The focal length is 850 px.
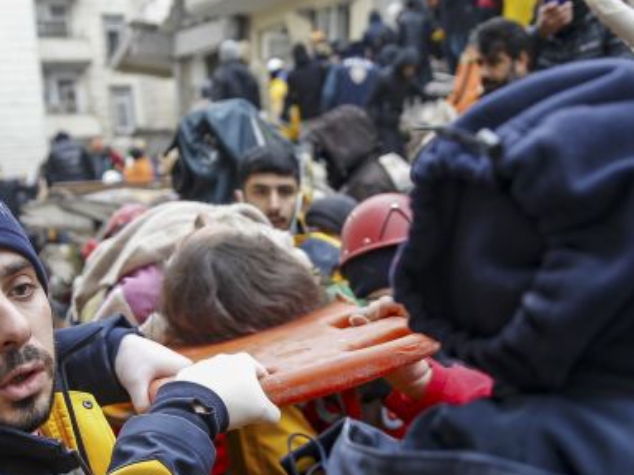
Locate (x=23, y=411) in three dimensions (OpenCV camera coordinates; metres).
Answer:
(-0.59, 0.35, 1.67)

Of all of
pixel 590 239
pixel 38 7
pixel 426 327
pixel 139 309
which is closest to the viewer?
pixel 590 239

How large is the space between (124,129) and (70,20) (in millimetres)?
4947

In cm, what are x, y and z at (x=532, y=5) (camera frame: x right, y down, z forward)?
(277, -296, 1126)

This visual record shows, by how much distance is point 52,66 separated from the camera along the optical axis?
117 feet

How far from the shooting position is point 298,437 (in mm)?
1880

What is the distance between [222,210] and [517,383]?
266 cm

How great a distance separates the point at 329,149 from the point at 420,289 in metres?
5.69

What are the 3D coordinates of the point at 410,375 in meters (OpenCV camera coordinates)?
(0.23, 0.34, 2.07)

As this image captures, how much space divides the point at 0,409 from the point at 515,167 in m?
1.20

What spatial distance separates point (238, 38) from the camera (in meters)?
26.7

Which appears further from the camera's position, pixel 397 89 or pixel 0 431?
pixel 397 89

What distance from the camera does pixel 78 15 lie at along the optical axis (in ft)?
118

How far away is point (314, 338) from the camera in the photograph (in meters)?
2.14

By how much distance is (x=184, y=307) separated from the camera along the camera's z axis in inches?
94.4

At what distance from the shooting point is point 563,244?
888mm

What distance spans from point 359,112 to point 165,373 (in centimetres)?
502

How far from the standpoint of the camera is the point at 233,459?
2153 millimetres

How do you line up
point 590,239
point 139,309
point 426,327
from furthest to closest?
point 139,309 > point 426,327 > point 590,239

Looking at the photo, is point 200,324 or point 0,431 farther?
point 200,324

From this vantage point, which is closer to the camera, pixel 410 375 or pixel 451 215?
pixel 451 215

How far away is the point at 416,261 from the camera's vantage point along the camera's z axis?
1.04m

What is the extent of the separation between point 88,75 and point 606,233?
36.9 meters
